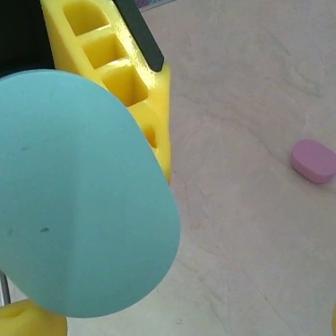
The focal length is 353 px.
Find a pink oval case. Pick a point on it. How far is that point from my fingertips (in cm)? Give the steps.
Where the fingertips would meet: at (199, 312), depth ≈ 9.3 cm
Pink oval case: at (314, 160), depth ≈ 41.9 cm
Forward = object depth − fingertip depth = 41.9 − 9.3 = 32.6 cm
Right of the fingertips ≈ 14.3 cm
Down from the fingertips ≈ -5.7 cm
Distance = √(forward² + right² + down²) = √(32.6² + 14.3² + (-5.7)²) = 36.1 cm
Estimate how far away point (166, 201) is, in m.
0.082
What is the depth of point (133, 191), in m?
0.079
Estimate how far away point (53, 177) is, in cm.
7.1
